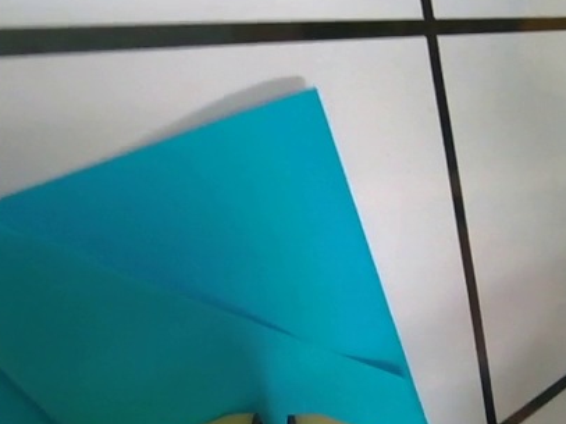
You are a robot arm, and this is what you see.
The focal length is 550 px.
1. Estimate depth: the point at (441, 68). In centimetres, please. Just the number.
13.0
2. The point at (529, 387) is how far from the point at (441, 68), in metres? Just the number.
0.086
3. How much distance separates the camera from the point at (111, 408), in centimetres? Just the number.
8.0
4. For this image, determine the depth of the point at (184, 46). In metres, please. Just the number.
0.091
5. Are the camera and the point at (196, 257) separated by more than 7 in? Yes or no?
no
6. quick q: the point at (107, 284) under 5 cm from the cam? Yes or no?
no
